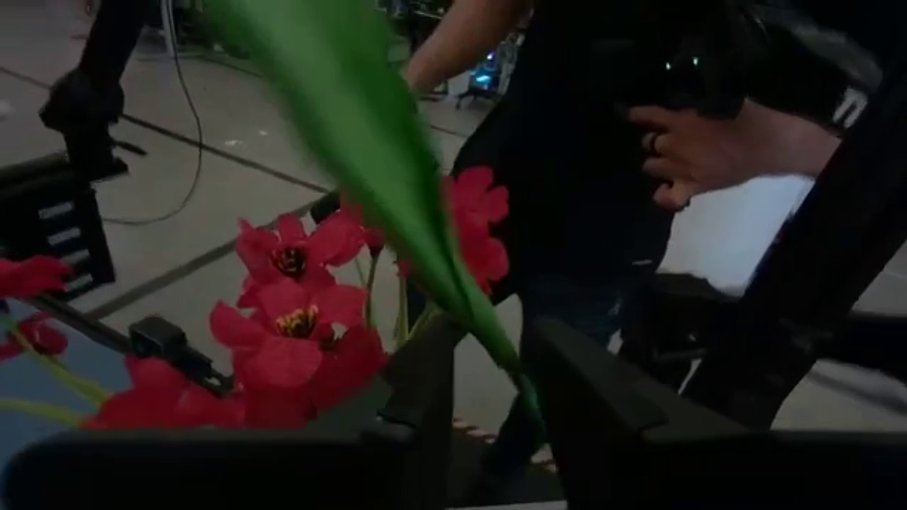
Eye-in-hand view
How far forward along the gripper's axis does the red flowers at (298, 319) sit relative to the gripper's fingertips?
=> Something like 0.010 m.
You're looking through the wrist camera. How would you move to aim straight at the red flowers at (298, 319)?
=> Roughly 0.051 m to the left and 0.000 m up.
